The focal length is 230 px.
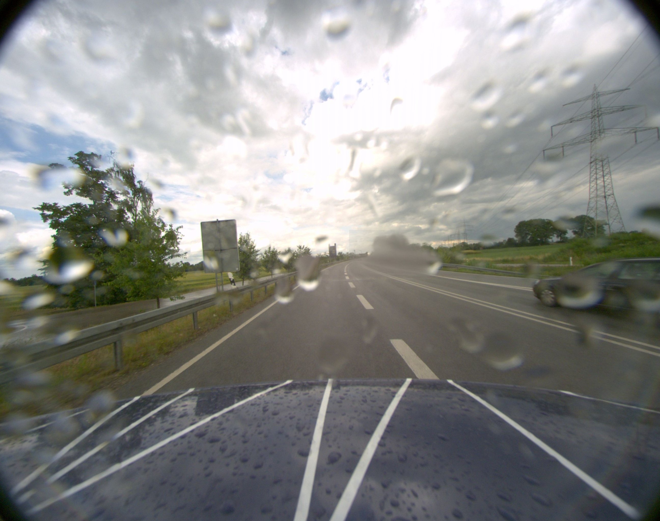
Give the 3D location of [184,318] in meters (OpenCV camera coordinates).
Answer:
(-3.18, 1.21, 5.04)

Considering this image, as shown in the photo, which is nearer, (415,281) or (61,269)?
(415,281)

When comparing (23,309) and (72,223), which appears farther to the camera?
(23,309)

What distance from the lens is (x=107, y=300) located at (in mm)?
24787

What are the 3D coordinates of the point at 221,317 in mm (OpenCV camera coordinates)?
(-3452, 1716, 7312)

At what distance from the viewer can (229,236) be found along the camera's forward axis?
1024 centimetres

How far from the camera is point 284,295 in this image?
11462 millimetres

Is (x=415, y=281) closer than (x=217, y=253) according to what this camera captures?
No

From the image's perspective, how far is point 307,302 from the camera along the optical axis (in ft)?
31.3

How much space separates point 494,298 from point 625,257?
17.0 meters

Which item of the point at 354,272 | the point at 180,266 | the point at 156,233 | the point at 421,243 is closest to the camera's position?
the point at 156,233

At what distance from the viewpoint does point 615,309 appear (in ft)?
17.4

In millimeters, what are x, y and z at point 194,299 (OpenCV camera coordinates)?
(-13294, 3512, 22468)

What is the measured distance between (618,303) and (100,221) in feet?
136

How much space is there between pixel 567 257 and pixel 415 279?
36.9m

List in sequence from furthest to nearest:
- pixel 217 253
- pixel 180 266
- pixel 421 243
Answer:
1. pixel 421 243
2. pixel 180 266
3. pixel 217 253

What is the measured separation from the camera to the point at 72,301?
22974mm

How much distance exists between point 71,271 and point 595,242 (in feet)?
237

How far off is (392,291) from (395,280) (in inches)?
248

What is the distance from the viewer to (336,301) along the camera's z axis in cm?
930

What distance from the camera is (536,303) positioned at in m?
8.15

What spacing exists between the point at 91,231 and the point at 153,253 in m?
21.6

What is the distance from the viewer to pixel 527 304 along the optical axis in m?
8.04
